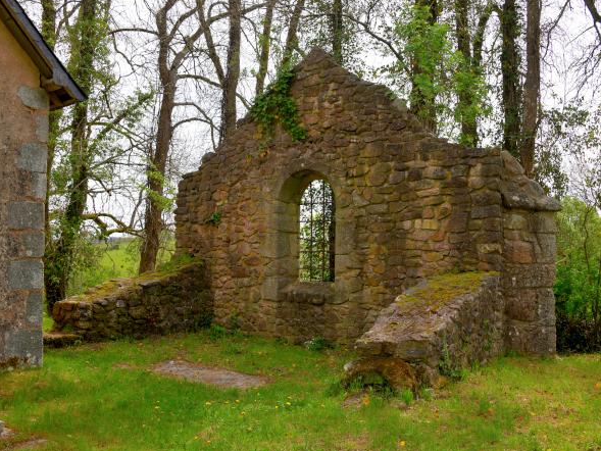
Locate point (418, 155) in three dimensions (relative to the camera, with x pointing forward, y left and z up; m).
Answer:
(7.87, -1.61, 0.95)

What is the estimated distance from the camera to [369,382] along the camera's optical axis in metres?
5.27

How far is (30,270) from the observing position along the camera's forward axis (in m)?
6.27

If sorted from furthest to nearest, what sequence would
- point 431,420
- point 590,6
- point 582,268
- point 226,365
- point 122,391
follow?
point 590,6, point 582,268, point 226,365, point 122,391, point 431,420

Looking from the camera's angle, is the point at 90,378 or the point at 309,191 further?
the point at 309,191

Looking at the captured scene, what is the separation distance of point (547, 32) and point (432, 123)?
3387mm

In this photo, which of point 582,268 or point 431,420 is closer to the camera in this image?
point 431,420

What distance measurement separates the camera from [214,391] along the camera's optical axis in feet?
19.9

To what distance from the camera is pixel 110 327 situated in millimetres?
9161

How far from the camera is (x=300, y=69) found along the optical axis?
942 centimetres

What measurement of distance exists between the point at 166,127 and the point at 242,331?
912 centimetres

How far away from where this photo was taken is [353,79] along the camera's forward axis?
8751 mm

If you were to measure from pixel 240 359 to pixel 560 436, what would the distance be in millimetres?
4683

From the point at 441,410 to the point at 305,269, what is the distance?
5.91 meters

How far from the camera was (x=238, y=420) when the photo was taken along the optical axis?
479 cm

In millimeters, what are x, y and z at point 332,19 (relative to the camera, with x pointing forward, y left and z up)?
(13520, -739, 4775)

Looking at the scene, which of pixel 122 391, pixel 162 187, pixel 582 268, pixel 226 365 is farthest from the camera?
pixel 162 187

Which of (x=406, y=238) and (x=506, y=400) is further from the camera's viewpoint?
(x=406, y=238)

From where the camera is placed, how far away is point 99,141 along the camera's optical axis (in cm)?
1264

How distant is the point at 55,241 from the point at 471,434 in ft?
33.8

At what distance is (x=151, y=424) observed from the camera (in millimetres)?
4822

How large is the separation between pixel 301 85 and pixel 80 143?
5.44 meters

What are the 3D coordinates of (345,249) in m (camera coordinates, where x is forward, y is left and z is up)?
(8.56, -0.66, -0.35)
